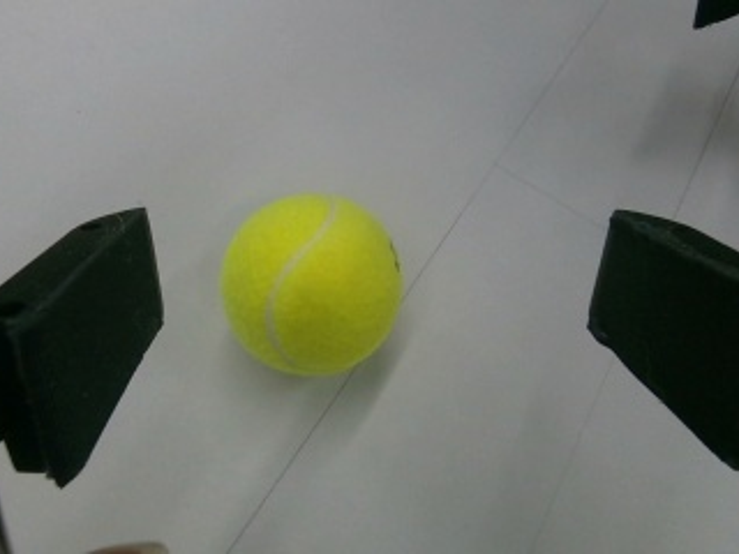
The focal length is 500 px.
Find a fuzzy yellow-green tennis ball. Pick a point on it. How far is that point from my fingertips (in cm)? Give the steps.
Where the fingertips would meet: pixel (366, 255), depth ≈ 10.8 cm
Fuzzy yellow-green tennis ball: pixel (312, 271), depth ≈ 15.7 cm
Ahead = object depth − fingertip depth = 15.7 − 10.8 = 4.9 cm
Right of the fingertips ≈ -1.5 cm
Down from the fingertips ≈ 0.3 cm
Straight-line distance = √(ahead² + right² + down²) = √(4.9² + (-1.5)² + 0.3²) = 5.1 cm
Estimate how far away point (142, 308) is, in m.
0.090
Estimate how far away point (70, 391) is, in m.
0.070
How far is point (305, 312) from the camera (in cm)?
15.7
